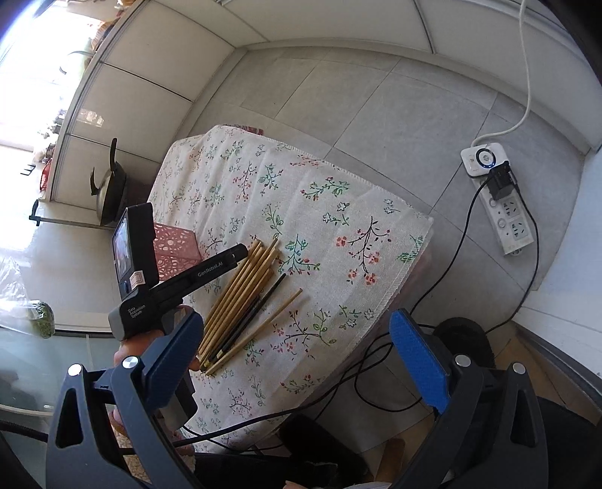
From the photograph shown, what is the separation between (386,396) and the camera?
1.294 feet

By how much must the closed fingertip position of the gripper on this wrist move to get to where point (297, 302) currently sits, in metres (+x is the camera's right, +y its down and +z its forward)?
(-0.001, 0.020, 0.109)

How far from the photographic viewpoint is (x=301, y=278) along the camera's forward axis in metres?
0.240

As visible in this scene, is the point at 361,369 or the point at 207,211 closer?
the point at 207,211

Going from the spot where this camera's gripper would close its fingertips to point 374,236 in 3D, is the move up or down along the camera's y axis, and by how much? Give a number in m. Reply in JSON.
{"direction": "up", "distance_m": 0.047}

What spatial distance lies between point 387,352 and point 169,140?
1.415m

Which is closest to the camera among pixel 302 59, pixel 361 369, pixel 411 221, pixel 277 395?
pixel 411 221

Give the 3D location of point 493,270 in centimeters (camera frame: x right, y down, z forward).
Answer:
(35.7, 4.0, 30.9)

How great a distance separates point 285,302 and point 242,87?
1.083 meters

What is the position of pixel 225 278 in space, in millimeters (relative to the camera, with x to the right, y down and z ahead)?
(-100, 42, 312)

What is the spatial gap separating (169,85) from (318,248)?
127.5 cm

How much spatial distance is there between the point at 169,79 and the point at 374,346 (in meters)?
1.433

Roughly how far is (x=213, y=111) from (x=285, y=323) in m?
1.201

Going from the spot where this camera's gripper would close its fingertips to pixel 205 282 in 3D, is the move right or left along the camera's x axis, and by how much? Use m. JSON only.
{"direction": "left", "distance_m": 0.085}

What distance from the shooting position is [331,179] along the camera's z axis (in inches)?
9.43

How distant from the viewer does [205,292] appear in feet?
1.119

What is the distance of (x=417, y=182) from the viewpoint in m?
0.421

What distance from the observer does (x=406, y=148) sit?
439 mm

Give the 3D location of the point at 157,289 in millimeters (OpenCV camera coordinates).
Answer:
(-117, 35, 167)

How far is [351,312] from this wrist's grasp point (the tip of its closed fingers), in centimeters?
8.9

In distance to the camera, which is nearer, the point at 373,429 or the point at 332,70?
the point at 373,429

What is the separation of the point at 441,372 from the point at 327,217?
0.185 metres

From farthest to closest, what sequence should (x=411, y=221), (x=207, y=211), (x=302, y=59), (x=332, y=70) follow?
(x=302, y=59)
(x=332, y=70)
(x=207, y=211)
(x=411, y=221)

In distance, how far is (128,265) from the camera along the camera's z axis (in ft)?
0.539

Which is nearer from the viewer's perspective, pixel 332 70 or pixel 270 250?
pixel 270 250

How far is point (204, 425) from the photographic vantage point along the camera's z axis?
0.318 meters

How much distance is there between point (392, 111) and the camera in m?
0.463
